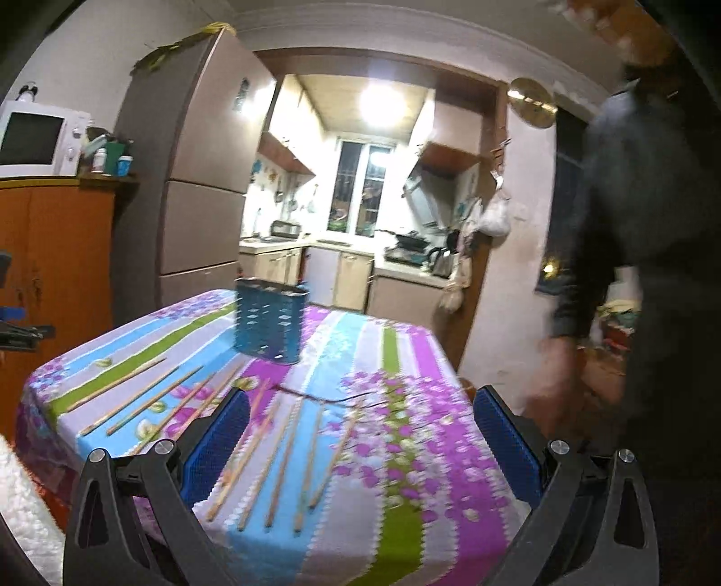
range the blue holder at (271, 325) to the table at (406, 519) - 0.4 m.
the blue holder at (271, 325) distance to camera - 0.5 m.
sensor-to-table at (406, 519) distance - 0.2 m.
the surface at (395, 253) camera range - 2.2 m.
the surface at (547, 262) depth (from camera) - 1.4 m.
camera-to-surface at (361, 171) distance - 3.4 m.
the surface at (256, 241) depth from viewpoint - 2.1 m.
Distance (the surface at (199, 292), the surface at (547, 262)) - 1.9 m.
